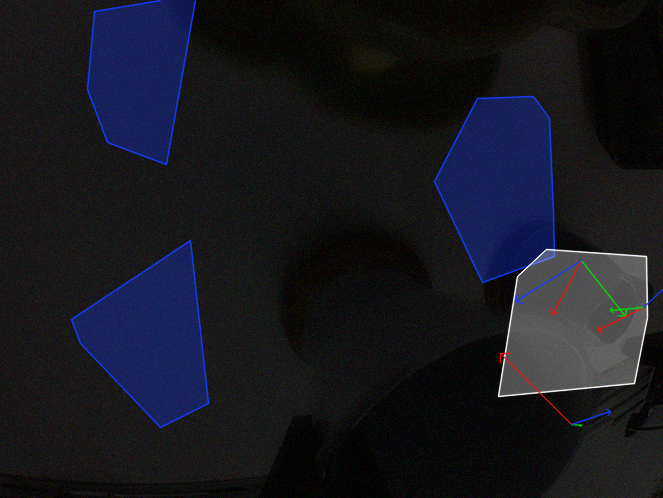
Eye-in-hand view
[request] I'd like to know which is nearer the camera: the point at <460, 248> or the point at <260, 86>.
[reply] the point at <260, 86>
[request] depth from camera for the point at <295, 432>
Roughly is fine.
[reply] 8 centimeters
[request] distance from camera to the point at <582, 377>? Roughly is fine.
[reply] 9 centimeters
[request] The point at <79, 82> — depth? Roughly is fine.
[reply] 19 centimeters
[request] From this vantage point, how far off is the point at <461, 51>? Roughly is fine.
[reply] 10 centimeters
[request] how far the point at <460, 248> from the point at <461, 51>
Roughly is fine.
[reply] 19 centimeters
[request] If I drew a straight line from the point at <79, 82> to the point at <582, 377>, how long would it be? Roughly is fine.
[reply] 30 centimeters
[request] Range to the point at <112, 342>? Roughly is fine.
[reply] 24 centimeters
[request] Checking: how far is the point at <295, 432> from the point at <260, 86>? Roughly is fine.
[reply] 20 centimeters
